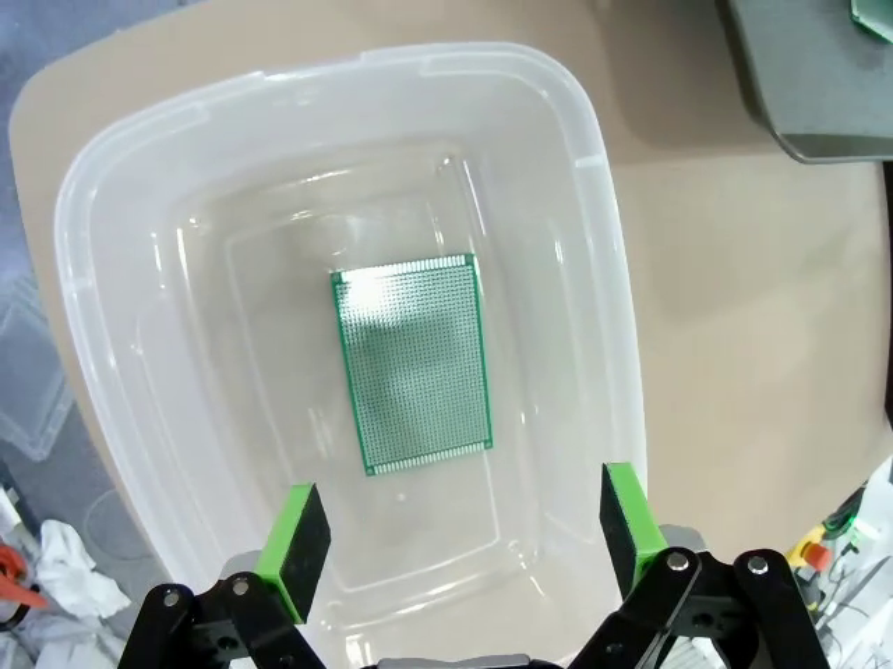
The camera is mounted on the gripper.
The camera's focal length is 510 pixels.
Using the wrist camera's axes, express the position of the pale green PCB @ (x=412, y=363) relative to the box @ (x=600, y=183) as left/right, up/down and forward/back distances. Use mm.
Left 83 mm, down 77 mm, forward 98 mm
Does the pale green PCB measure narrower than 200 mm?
Yes
